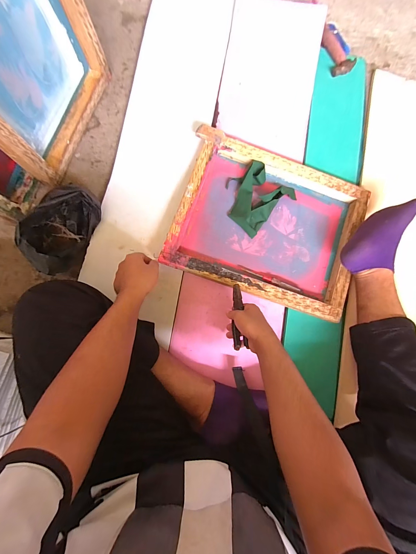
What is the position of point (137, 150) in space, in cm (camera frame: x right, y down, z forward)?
(-18.5, -33.4, 66.5)

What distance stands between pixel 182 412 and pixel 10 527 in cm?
32.7

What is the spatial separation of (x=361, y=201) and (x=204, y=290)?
1.572ft

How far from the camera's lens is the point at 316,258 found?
2.204ft

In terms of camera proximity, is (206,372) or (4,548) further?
(206,372)

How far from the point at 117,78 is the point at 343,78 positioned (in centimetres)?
64.9

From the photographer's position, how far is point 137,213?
2.106 ft

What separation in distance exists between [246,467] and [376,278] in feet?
1.595

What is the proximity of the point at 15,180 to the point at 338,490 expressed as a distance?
834mm

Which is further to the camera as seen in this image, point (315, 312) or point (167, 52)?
point (167, 52)

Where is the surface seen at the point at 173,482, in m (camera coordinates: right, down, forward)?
(-0.049, 0.292, 0.356)

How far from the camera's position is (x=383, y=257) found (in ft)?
1.945

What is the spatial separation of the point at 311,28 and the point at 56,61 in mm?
692

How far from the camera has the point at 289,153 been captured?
0.712 metres

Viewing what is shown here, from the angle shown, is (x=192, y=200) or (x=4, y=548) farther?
(x=192, y=200)

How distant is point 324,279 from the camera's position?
0.661 metres

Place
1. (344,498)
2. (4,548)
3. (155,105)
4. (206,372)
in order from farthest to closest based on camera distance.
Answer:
(155,105) → (206,372) → (344,498) → (4,548)

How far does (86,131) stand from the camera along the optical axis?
65.9cm

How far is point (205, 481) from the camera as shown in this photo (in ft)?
1.161

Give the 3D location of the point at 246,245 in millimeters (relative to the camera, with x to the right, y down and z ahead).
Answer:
(100, -82, 654)

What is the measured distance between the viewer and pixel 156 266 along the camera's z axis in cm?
54.7

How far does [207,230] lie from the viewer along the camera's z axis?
2.152 feet

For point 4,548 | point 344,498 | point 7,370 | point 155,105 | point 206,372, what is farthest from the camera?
point 155,105
